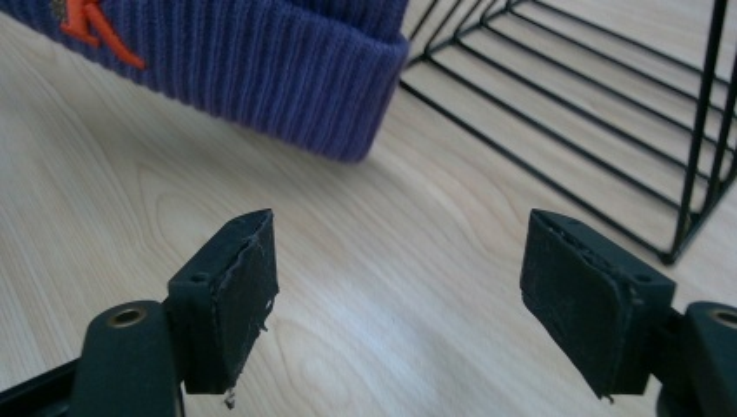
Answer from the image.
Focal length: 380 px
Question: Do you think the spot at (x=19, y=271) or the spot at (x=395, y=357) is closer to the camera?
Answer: The spot at (x=395, y=357)

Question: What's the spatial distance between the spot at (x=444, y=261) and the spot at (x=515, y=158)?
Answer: 7.8 cm

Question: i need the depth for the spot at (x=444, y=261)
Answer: 17.9 cm

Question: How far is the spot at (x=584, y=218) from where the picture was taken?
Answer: 19.1 cm

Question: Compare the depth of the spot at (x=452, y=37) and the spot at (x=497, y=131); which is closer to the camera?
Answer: The spot at (x=497, y=131)

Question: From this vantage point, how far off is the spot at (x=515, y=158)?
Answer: 21.2 cm

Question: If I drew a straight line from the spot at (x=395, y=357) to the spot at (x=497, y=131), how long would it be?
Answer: 14.6 cm

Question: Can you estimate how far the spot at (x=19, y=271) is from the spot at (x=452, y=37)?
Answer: 29.3 cm

